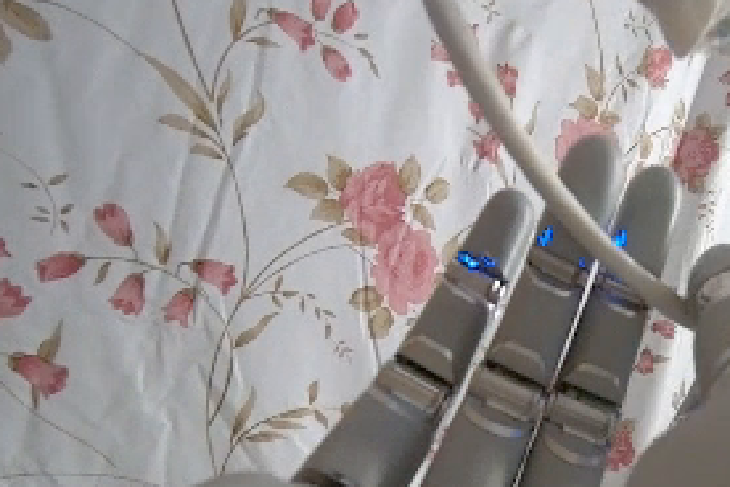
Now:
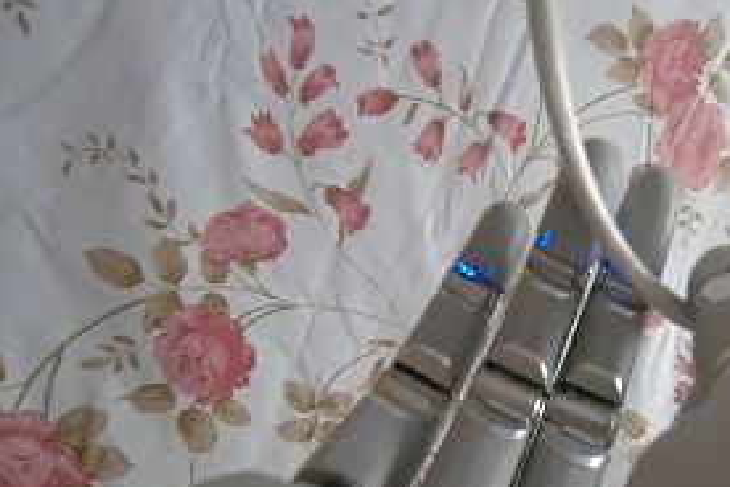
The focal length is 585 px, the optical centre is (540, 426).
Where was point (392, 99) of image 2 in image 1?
[79, 261]
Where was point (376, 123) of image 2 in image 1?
[63, 285]
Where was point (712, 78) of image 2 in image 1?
[415, 208]
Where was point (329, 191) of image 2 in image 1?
[14, 359]
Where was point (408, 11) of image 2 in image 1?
[86, 178]
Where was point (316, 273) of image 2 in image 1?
[8, 443]
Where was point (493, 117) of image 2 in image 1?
[197, 266]
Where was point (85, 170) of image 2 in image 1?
out of view
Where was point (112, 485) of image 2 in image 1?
out of view
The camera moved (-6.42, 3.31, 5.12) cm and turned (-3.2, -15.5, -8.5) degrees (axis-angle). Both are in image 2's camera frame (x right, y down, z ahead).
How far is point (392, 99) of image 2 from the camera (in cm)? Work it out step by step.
Match in image 1: (79, 261)
Lens distortion: small, but non-square pixels can throw off triangulation
Depth ≈ 33.0 cm
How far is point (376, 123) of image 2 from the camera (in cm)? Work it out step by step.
Match in image 1: (63, 285)
Lens distortion: small, but non-square pixels can throw off triangulation
Depth ≈ 33.0 cm
